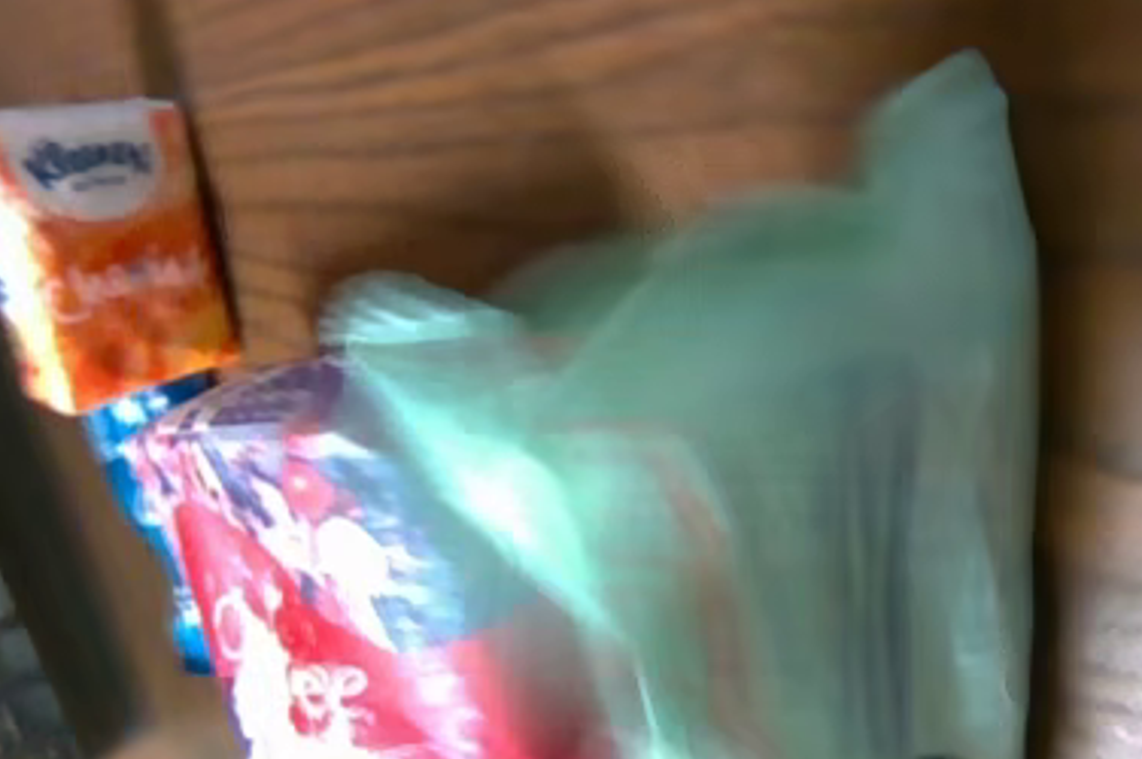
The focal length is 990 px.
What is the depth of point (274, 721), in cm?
19.0
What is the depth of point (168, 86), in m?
0.256
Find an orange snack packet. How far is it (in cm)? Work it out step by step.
Location: (77, 192)
Edge pixels: (50, 107), (146, 382)
Size in the image = sqrt((146 - 50)^2 + (382 - 107)^2) = 291 px
True size ≈ 7.0 cm
Distance = focal length * true size / size in the image = 990 * 7.0 / 291 = 23.8 cm
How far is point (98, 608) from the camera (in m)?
0.570
